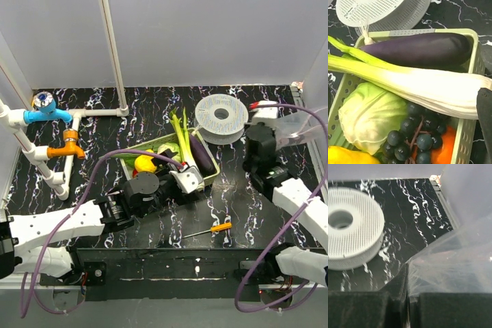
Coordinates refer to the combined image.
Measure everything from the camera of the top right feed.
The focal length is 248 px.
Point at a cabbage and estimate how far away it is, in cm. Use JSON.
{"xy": [372, 116], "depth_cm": 29.5}
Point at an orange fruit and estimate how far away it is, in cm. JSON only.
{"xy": [445, 153], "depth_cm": 29.2}
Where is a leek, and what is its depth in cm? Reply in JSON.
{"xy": [414, 82], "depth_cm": 26.5}
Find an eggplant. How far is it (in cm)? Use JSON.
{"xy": [420, 47], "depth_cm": 32.9}
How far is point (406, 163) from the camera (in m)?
0.288
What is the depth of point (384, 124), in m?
0.296
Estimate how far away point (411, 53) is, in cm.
33.4
